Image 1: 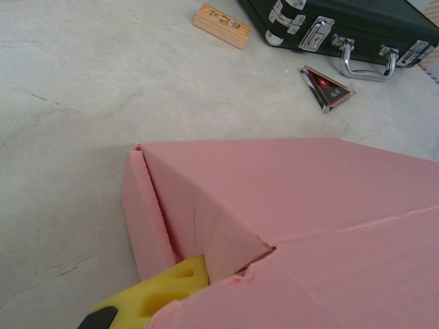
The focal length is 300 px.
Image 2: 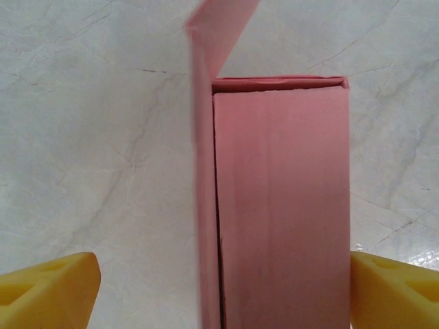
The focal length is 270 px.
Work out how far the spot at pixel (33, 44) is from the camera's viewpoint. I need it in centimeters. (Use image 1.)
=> 20.9
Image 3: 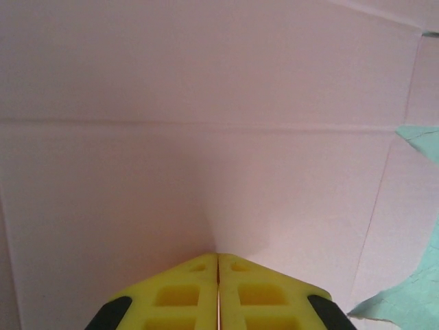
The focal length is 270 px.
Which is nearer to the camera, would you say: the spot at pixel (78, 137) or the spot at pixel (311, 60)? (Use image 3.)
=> spot at pixel (78, 137)
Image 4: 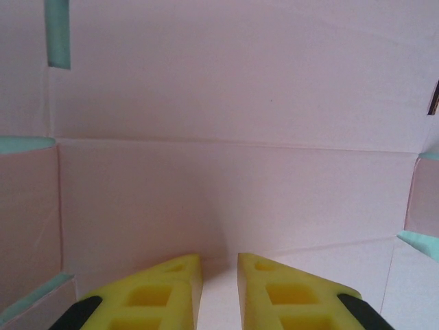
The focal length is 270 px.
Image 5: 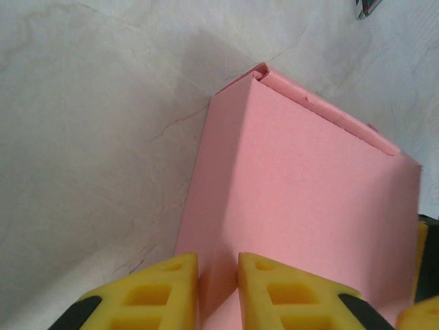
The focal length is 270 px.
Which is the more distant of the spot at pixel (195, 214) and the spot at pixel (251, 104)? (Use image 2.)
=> spot at pixel (195, 214)
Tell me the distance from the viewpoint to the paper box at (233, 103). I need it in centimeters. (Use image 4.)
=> 8.6
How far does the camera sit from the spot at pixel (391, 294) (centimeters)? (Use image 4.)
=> 13.4
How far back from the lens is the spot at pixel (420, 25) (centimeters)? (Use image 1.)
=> 41.1
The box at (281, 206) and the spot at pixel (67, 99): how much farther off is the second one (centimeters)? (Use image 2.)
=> 12.2
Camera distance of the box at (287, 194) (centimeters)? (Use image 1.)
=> 10.1
